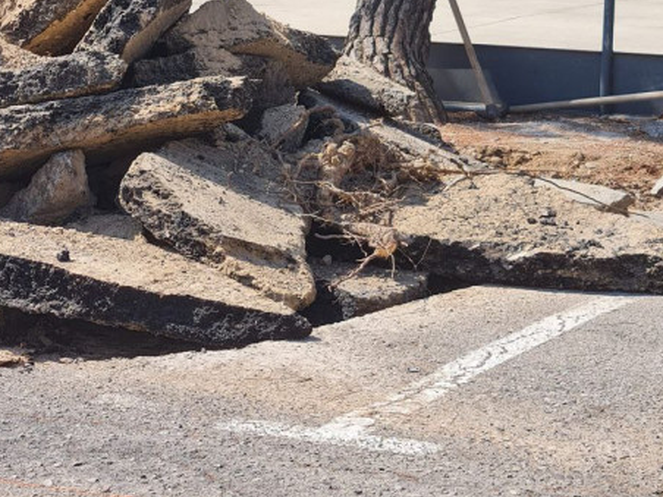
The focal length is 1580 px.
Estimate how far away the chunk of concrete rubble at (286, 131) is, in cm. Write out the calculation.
Edges: (259, 128), (307, 128)
Actual size ~ 24.4 cm
Apparent size = 307 - 259 = 48 px
Distance = focal length * actual size / apparent size = 1580 * 24.4 / 48 = 803.2 cm
